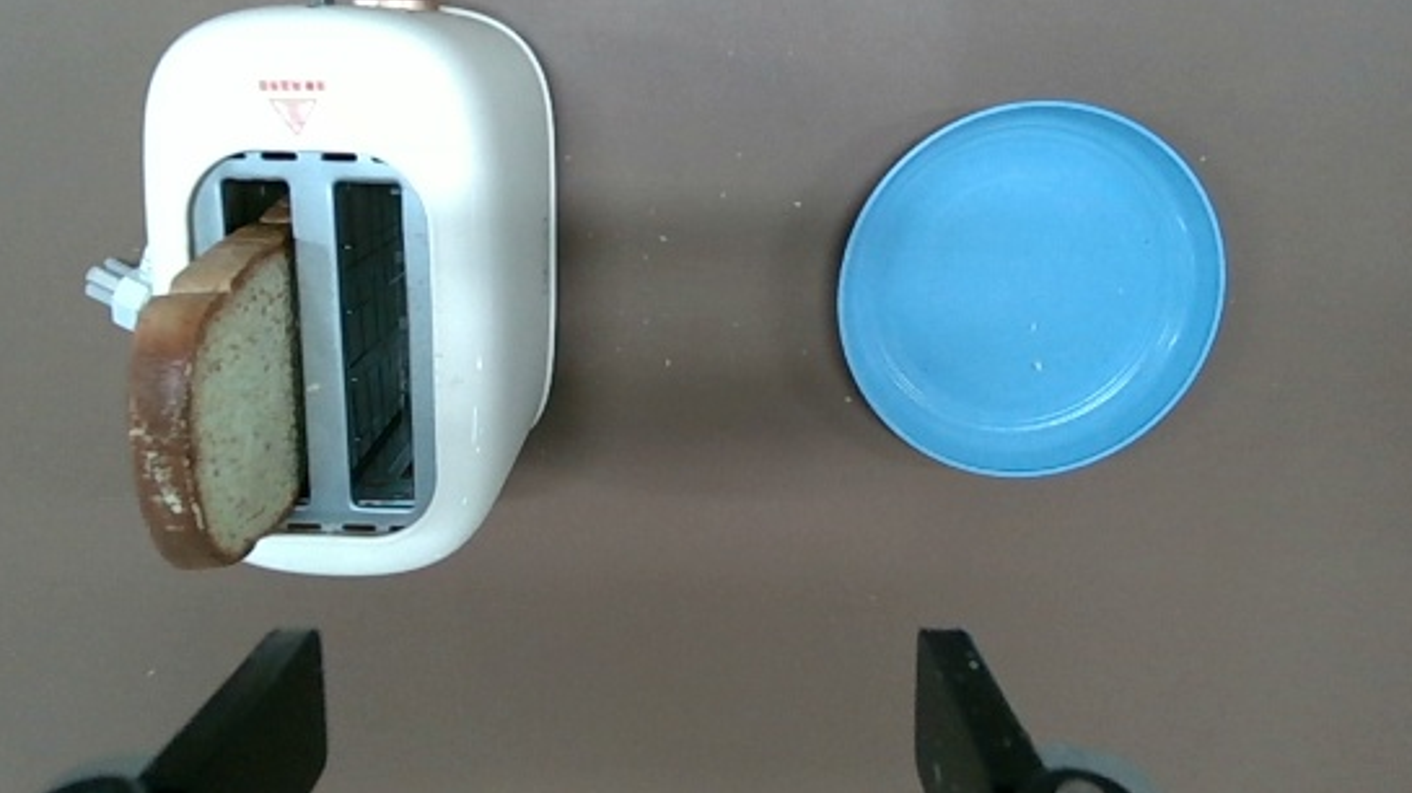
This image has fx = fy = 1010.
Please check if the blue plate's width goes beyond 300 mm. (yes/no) no
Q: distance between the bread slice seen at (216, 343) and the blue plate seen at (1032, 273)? roughly 392 mm
